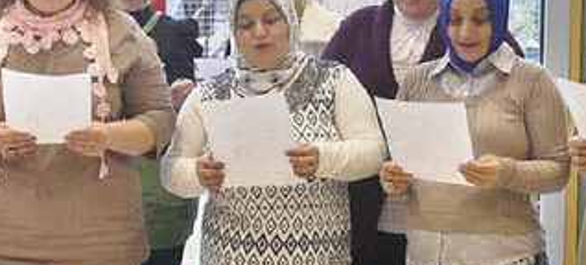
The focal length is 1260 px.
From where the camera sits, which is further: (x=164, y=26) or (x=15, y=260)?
(x=164, y=26)

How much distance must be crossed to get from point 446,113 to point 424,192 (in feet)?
0.84

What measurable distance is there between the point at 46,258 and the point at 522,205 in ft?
3.18

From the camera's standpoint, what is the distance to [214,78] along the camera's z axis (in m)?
2.74

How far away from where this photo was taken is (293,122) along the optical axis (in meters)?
2.60

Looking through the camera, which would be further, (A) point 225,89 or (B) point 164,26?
(B) point 164,26

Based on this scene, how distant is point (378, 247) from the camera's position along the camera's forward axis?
9.20 ft

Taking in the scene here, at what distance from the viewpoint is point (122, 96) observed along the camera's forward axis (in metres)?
2.64

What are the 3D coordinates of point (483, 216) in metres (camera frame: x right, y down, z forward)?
(0.38, 0.17, 2.55)

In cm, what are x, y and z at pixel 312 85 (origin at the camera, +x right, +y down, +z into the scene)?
(4, -10, 263)

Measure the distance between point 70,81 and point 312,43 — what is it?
94 cm

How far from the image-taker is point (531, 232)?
2.60 meters

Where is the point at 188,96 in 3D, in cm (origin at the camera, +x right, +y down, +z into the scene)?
(-24, -8, 284)

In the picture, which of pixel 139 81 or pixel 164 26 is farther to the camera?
pixel 164 26

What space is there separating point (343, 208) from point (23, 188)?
0.67m

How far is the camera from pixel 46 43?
2563 millimetres

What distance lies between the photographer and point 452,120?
2.40m

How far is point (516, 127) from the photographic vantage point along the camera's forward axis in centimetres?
255

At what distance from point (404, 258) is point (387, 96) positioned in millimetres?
361

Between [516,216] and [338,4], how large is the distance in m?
1.74

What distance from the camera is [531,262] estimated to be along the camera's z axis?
2.58m
